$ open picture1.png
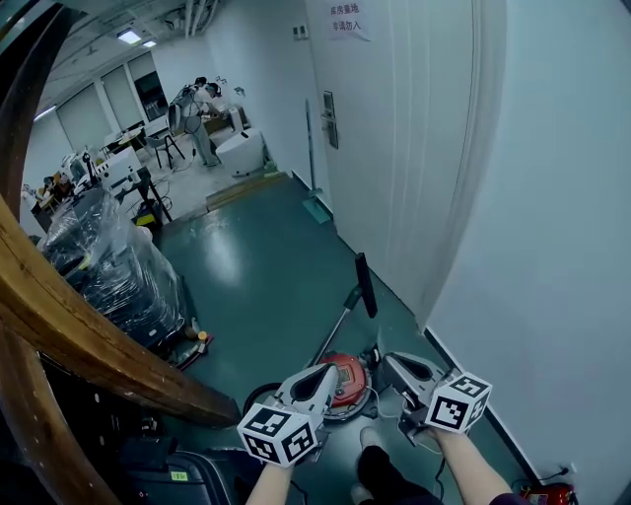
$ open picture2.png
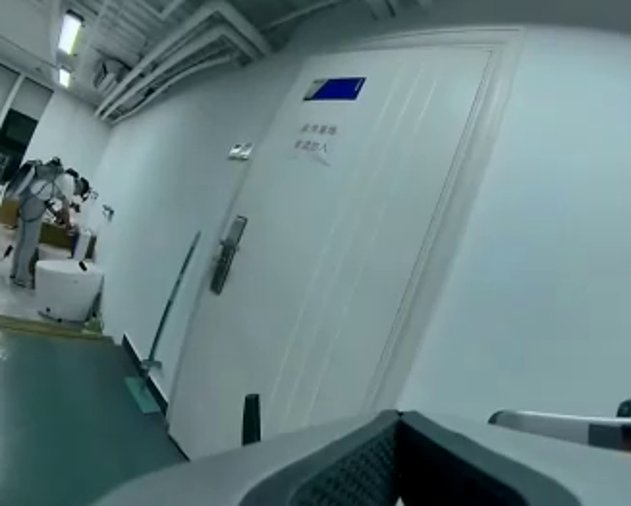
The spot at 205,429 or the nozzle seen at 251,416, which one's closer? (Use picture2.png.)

The nozzle seen at 251,416

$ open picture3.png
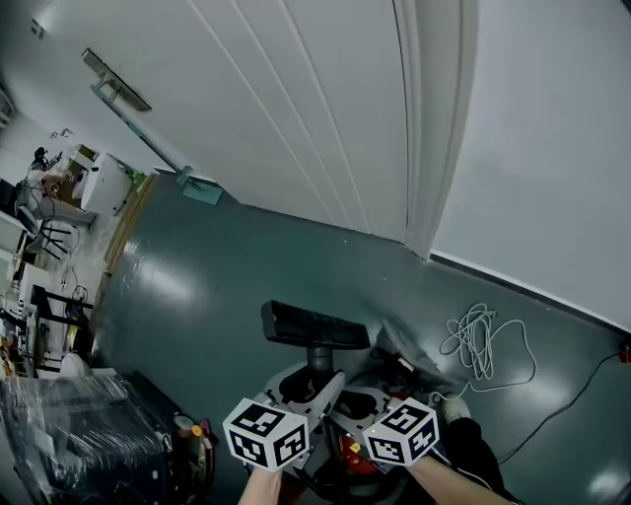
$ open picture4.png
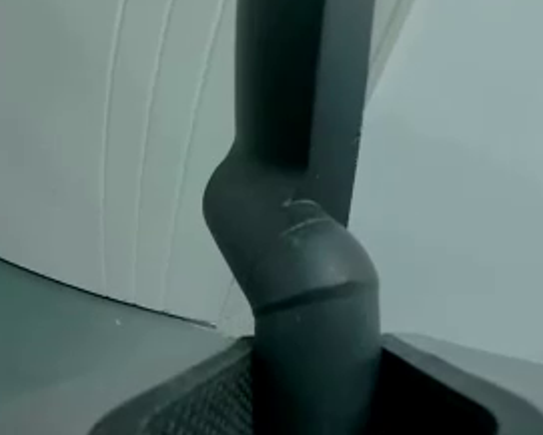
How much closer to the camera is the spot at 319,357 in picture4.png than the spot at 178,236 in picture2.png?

173.0 cm

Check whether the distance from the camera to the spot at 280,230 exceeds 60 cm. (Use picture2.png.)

Yes

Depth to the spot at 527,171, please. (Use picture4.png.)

48.8 cm

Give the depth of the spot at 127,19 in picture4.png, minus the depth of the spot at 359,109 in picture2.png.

-68.2 cm

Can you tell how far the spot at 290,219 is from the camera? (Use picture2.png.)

114.5 cm

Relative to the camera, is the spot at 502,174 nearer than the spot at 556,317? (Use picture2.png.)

No

